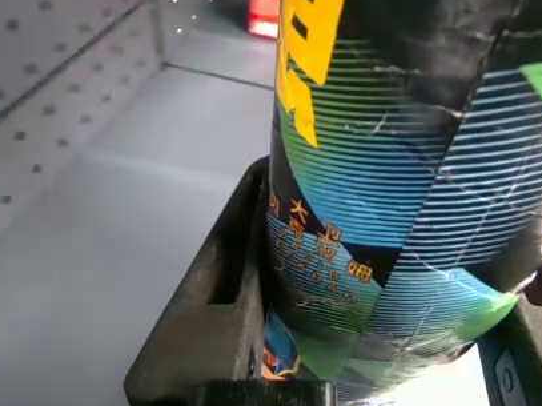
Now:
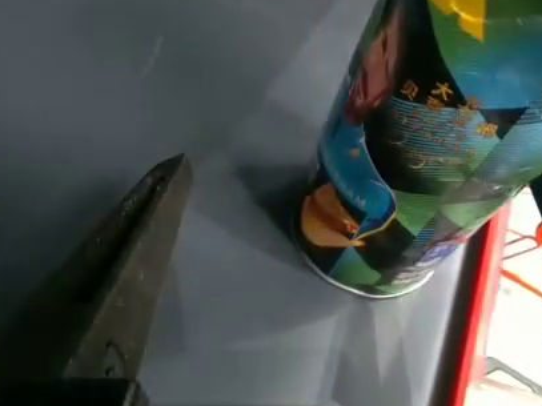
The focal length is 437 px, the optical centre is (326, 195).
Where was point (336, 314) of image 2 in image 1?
out of view
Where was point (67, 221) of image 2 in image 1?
out of view
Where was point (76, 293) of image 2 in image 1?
on the gripper
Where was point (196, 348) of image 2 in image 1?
out of view
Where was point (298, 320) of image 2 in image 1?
out of view
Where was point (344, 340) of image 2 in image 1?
out of view
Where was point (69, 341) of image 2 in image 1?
on the gripper
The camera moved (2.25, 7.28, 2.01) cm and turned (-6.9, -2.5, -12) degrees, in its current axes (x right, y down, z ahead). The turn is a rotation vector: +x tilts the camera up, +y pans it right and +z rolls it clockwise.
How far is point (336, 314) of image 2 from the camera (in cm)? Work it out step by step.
Match in image 1: out of view, so can't triangulate
Depth ~ 16.2 cm
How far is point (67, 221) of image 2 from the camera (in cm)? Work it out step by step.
Match in image 1: out of view, so can't triangulate
Depth ~ 15.2 cm
